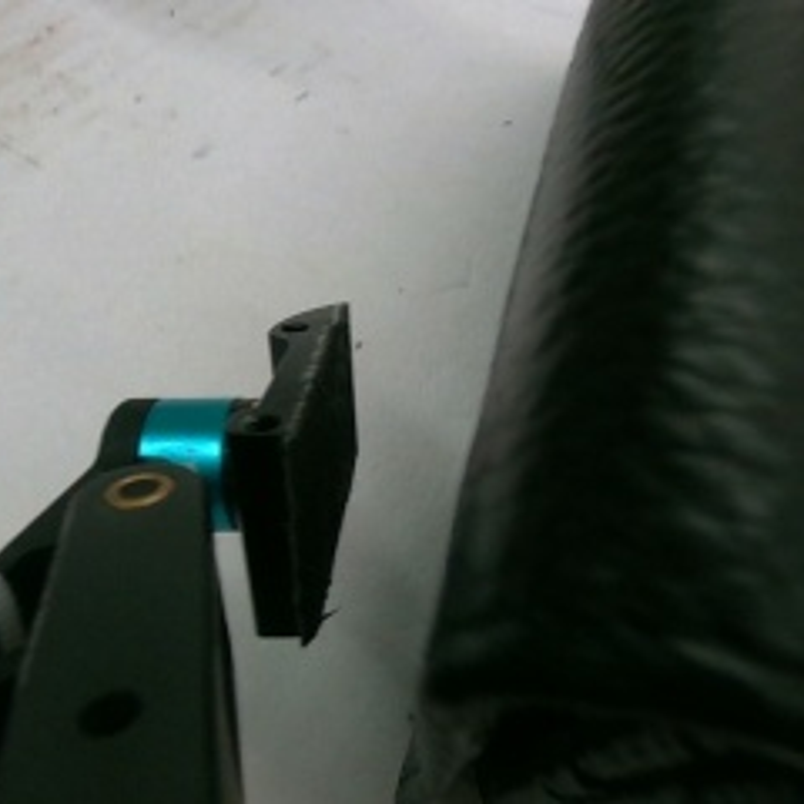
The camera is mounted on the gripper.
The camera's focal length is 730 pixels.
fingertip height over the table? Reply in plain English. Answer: The tips are 2.1 cm up.
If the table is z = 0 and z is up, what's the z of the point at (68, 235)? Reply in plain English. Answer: It's 0.0 cm up.
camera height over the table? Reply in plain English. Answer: It's 11.8 cm up.
